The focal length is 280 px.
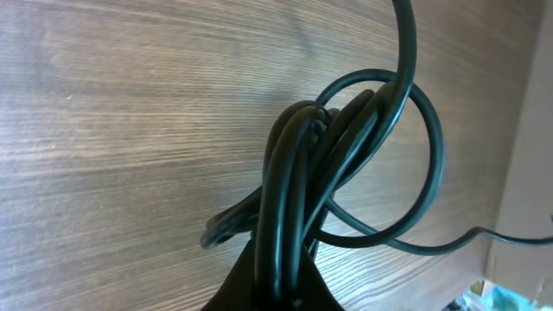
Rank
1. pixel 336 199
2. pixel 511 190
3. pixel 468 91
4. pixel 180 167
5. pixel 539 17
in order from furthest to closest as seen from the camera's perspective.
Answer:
pixel 511 190 > pixel 539 17 > pixel 468 91 > pixel 336 199 > pixel 180 167

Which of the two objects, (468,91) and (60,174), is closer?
(60,174)

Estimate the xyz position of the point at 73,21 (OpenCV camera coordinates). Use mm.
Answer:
(-128, -85, 175)

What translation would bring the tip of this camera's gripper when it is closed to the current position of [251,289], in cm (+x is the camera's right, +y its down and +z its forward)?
(-0.5, -0.3, -3.1)

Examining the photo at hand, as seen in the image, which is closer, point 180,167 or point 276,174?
point 276,174

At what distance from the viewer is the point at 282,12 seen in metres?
0.258

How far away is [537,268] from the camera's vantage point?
2.254 ft

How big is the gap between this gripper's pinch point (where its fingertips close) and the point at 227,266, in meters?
0.202

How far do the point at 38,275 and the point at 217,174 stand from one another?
0.141 meters

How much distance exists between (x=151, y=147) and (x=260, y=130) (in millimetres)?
98

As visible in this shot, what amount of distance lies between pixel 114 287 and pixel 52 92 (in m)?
0.151

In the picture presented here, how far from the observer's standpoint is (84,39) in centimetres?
17.9

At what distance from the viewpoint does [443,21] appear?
41.3 centimetres

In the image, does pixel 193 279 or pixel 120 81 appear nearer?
pixel 120 81

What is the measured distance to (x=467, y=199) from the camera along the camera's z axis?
1.948 ft

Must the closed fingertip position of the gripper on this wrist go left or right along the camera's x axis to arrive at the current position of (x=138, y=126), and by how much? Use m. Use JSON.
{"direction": "left", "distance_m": 0.102}

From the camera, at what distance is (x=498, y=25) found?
20.44 inches

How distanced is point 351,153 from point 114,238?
0.666ft

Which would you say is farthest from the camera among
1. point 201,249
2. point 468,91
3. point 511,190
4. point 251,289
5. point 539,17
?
point 511,190

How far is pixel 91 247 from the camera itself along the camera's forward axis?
0.204m

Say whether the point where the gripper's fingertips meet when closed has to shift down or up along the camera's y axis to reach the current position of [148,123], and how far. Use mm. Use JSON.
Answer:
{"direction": "up", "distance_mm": 58}

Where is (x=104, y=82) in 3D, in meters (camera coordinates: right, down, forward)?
(-0.118, -0.050, 0.190)

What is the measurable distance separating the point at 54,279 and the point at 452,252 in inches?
27.08

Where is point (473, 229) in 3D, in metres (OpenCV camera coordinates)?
(0.446, 0.166, 0.629)

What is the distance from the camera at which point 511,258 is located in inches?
28.68

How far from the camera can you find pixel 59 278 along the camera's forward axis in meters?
0.196

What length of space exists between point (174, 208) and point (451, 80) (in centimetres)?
46.7
